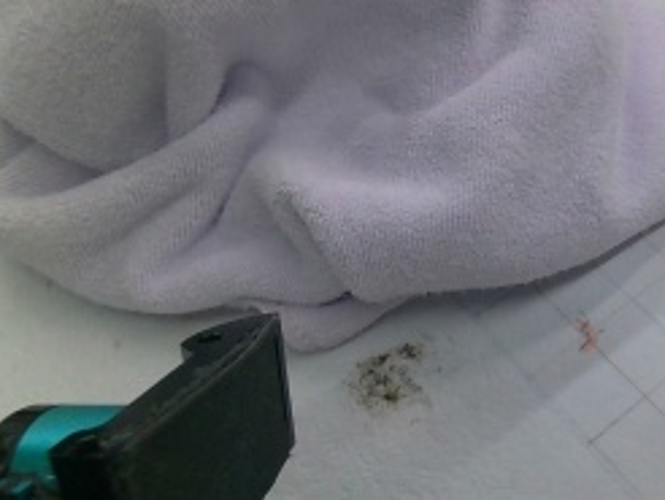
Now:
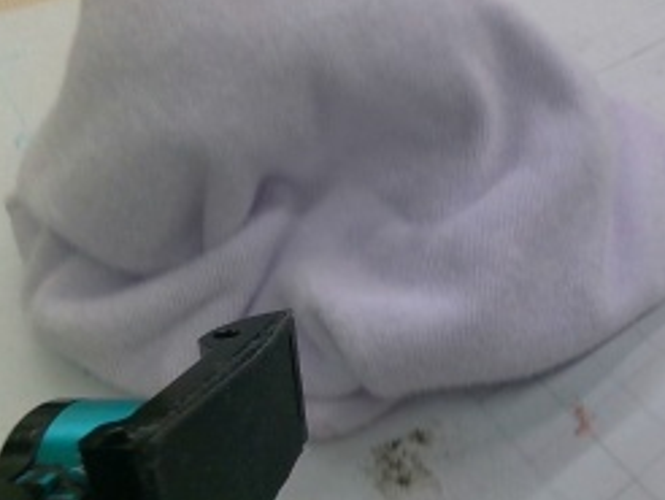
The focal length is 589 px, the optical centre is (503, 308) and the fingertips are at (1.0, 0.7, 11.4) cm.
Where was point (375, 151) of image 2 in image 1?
[357, 30]
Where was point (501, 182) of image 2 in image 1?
[499, 64]
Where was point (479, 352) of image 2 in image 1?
[473, 248]
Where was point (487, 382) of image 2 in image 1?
[483, 287]
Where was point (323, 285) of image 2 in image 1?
[297, 171]
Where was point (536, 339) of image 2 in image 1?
[537, 236]
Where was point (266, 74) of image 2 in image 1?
out of view
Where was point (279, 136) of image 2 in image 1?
[247, 0]
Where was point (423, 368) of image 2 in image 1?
[409, 264]
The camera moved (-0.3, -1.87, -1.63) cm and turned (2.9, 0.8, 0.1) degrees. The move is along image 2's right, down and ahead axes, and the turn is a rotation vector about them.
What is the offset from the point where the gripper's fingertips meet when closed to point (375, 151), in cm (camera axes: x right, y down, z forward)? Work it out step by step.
In image 1: (357, 30)
Lens distortion: small
Corrected for the turn = (357, 30) rotated by (-2.9, -0.8, -0.1) degrees = (351, 65)
Disparity in y = 65 - 151 = -86 px
Pixels from centre = 65 - 308 = -243 px
Depth = (focal length * move down - pixels from centre * move ahead) / disparity = (589 * (-1.87) - (-243) * (-1.63)) / (-86) = (-1101.43 - 396.09) / (-86) = -1497.52 / (-86) = 17.4 cm
Right of the camera = (x - centre x) * depth / focal length = (375 - 503) * 17.4 / 589 = -3.8 cm
Down from the camera = (y - centre y) * depth / focal length = (151 - 308) * 17.4 / 589 = -4.6 cm
Offset = (right, down, depth) - fingertips = (-3.8, -4.6, 17.4) - (1.0, 0.7, 11.4) = (-4.8, -5.3, 6.0) cm
Between the fingers? no
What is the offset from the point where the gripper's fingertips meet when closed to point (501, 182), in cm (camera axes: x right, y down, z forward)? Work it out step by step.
In image 1: (499, 64)
Lens distortion: small
Corrected for the turn = (499, 64) rotated by (-2.9, -0.8, -0.1) degrees = (491, 98)
Disparity in y = 98 - 182 = -84 px
Pixels from centre = 98 - 308 = -210 px
Depth = (focal length * move down - pixels from centre * move ahead) / disparity = (589 * (-1.87) - (-210) * (-1.63)) / (-84) = (-1101.43 - 342.3) / (-84) = -1443.73 / (-84) = 17.2 cm
Right of the camera = (x - centre x) * depth / focal length = (501 - 503) * 17.2 / 589 = -0.1 cm
Down from the camera = (y - centre y) * depth / focal length = (182 - 308) * 17.2 / 589 = -3.7 cm
Offset = (right, down, depth) - fingertips = (-0.1, -3.7, 17.2) - (1.0, 0.7, 11.4) = (-1.1, -4.4, 5.8) cm
Between the fingers? no
